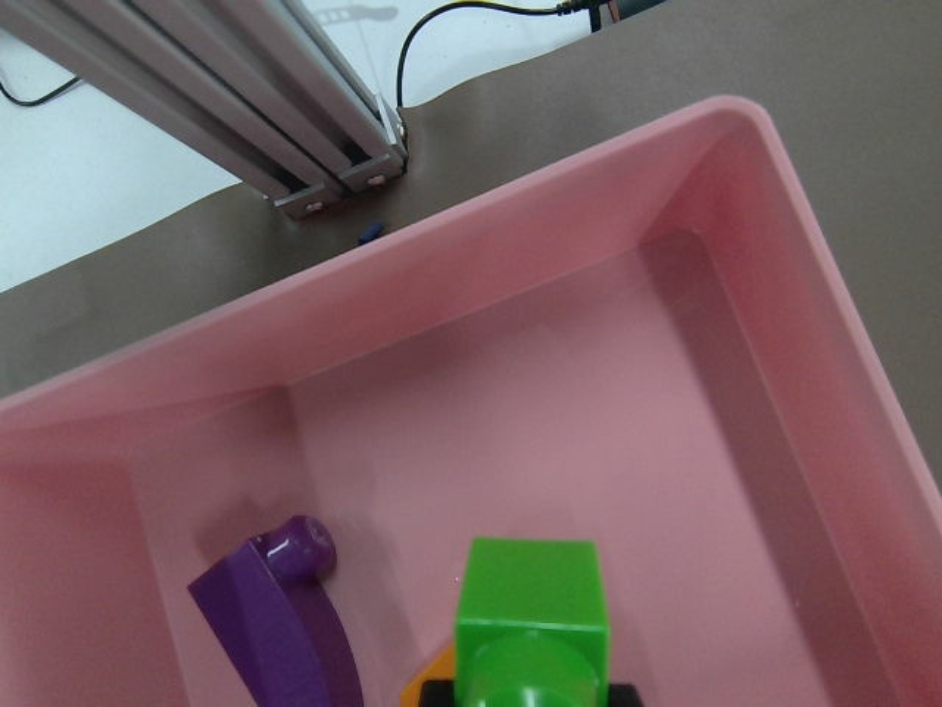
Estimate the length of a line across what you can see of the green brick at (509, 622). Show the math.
Real size: about 3.0 cm
Endpoints: (455, 621), (608, 625)
Size in the image = sqrt((608 - 455)^2 + (625 - 621)^2) = 153 px
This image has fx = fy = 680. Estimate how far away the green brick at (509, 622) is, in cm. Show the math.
Depth = focal length * real size / size in the image = 680 * 3.0 / 153 = 13.3 cm
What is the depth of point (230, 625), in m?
0.296
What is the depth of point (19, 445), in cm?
28.6
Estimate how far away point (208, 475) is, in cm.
33.9
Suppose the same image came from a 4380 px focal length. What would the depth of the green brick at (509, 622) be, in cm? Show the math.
Depth = focal length * real size / size in the image = 4380 * 3.0 / 153 = 85.9 cm
